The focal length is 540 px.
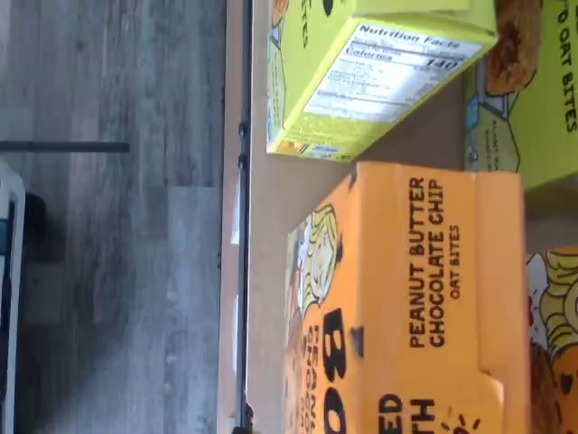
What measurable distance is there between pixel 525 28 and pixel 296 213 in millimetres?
146

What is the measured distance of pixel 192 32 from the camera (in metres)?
1.072

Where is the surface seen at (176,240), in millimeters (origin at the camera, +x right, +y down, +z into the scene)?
(-221, 26, 1000)

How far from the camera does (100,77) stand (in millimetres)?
1029

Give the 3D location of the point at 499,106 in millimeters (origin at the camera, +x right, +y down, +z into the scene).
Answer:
(105, -62, 284)

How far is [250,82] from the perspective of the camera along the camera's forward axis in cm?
31.7

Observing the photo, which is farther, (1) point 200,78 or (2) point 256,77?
(1) point 200,78

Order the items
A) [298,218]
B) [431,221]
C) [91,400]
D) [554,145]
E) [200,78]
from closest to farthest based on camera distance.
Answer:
[431,221] → [554,145] → [298,218] → [91,400] → [200,78]

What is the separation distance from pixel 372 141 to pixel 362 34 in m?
0.105

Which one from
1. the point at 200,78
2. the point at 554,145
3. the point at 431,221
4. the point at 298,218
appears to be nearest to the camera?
the point at 431,221

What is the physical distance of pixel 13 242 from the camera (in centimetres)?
69.5

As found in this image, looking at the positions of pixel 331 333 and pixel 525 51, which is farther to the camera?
pixel 525 51

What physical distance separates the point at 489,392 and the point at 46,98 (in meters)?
1.040

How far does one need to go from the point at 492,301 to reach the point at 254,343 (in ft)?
0.522

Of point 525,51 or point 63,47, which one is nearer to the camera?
point 525,51

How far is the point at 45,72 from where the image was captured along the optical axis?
1.016m

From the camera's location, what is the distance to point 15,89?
1.004 m

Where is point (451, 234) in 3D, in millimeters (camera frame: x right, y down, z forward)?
(43, 2, 153)

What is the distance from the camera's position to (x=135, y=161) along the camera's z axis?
1012 millimetres

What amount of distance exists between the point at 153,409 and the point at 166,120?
522 millimetres

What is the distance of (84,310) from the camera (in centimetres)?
95.6

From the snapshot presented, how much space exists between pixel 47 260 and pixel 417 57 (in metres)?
0.922

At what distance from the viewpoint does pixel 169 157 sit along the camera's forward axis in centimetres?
102.3
